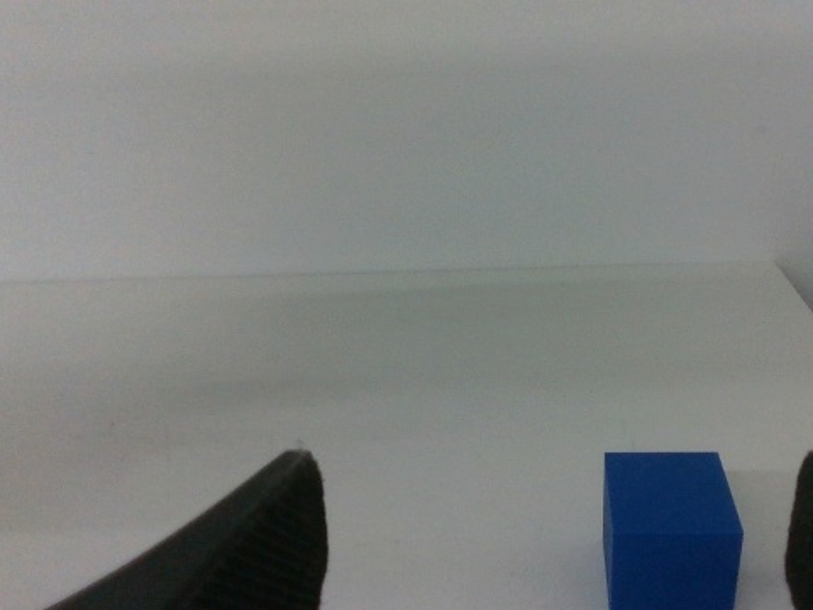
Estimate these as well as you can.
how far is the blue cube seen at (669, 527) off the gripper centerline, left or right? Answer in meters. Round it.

right 0.05 m

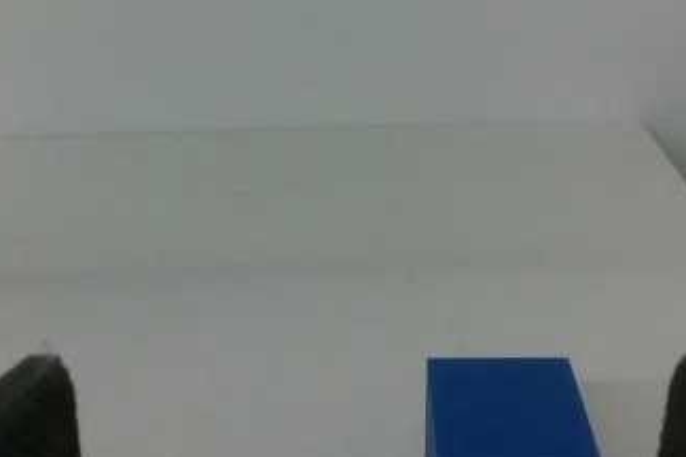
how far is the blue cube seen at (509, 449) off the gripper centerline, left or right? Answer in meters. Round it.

right 0.05 m

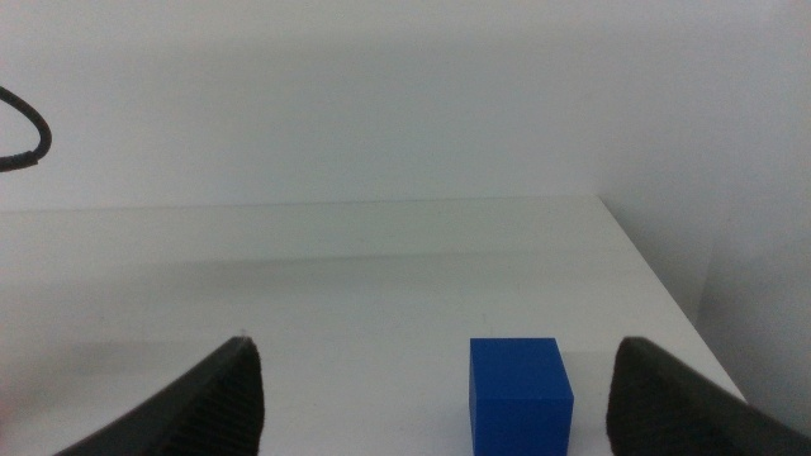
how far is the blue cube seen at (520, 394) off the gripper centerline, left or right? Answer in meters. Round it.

right 0.05 m

